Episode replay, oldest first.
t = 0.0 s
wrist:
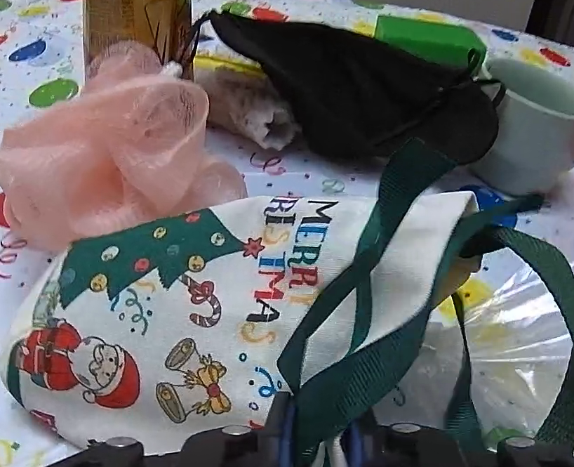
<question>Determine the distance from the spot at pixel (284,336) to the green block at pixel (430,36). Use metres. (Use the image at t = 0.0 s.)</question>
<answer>Just about 0.417 m.</answer>
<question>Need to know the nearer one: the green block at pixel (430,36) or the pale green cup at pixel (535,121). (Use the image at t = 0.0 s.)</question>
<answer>The closer one is the pale green cup.</answer>
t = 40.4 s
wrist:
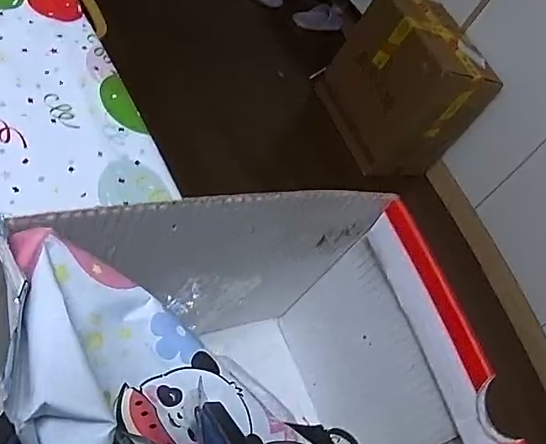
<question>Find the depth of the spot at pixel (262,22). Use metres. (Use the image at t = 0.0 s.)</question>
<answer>Maybe 0.330 m.</answer>
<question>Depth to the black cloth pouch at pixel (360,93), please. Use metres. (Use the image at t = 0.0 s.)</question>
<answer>Estimated at 0.329 m.</answer>
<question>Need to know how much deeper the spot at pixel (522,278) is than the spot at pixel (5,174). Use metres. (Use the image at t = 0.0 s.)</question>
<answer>Roughly 0.074 m farther from the camera.</answer>
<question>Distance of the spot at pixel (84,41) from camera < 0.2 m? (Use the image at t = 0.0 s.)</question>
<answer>Nope</answer>
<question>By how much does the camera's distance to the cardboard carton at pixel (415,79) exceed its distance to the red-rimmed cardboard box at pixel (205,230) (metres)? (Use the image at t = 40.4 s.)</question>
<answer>Something like 1.352 m.</answer>
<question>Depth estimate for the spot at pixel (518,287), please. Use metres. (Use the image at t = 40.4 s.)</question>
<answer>Close to 1.680 m.</answer>
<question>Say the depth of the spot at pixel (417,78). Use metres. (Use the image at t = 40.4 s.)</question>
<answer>That's 1.557 m.</answer>
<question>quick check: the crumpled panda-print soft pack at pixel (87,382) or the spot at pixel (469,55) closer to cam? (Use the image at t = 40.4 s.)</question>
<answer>The crumpled panda-print soft pack at pixel (87,382), by the look of it.</answer>
